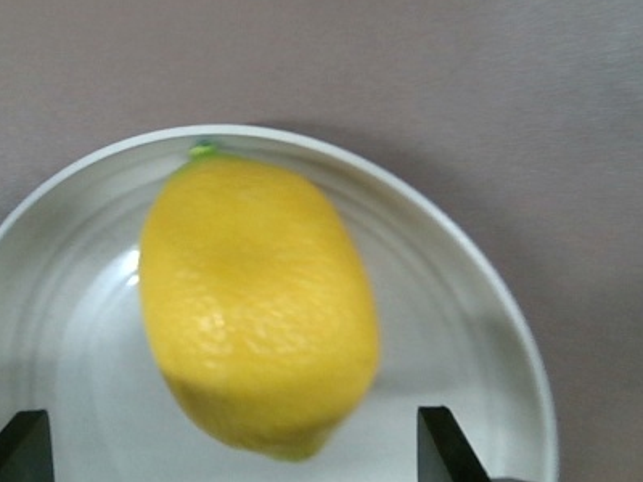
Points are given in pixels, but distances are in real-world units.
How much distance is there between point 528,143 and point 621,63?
0.125ft

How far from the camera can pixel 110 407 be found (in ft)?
0.776

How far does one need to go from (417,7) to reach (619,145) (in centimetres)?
8.0

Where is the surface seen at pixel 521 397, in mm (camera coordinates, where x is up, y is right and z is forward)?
(-47, 60, 198)

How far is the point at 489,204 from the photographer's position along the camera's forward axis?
0.215 meters

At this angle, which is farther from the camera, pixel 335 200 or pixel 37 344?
pixel 37 344

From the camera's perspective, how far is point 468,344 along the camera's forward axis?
20.6 cm

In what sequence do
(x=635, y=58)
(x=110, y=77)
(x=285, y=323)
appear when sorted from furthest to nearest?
(x=110, y=77) → (x=635, y=58) → (x=285, y=323)

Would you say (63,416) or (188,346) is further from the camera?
(63,416)

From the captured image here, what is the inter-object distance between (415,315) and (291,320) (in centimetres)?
6.7

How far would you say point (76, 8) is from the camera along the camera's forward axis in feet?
0.725

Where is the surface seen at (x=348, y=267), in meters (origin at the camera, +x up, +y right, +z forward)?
(-0.007, 0.007, 0.170)

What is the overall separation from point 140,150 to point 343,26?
0.081 m

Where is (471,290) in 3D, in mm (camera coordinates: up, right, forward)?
(-15, 46, 197)

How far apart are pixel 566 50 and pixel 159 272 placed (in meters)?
0.147

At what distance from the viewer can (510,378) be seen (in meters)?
0.199

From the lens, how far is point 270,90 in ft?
0.713

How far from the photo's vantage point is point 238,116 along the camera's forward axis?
22.0 cm

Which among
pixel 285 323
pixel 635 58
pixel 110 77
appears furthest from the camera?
pixel 110 77

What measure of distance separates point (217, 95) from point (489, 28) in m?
0.096

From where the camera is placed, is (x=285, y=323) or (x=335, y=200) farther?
(x=335, y=200)

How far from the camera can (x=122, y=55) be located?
8.72 inches

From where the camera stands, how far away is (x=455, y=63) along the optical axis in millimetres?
209
